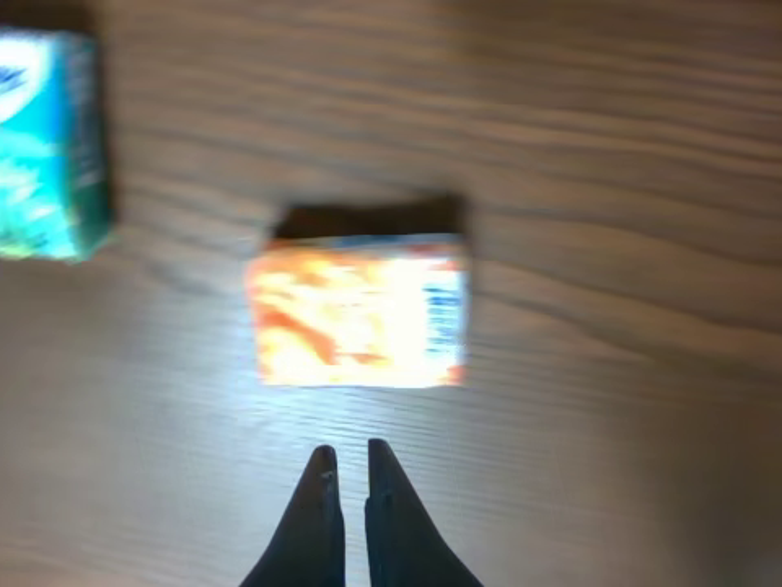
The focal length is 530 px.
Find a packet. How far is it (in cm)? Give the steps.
Pixel: (359, 295)
Endpoints: (253, 311), (465, 311)
Size in pixels = 465 - 253 = 212 px
Real size: about 7.6 cm
Distance from the camera = focal length * real size / size in pixels = 530 * 7.6 / 212 = 19.0 cm
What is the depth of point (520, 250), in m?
0.20
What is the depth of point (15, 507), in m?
0.28
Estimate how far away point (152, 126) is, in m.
0.20
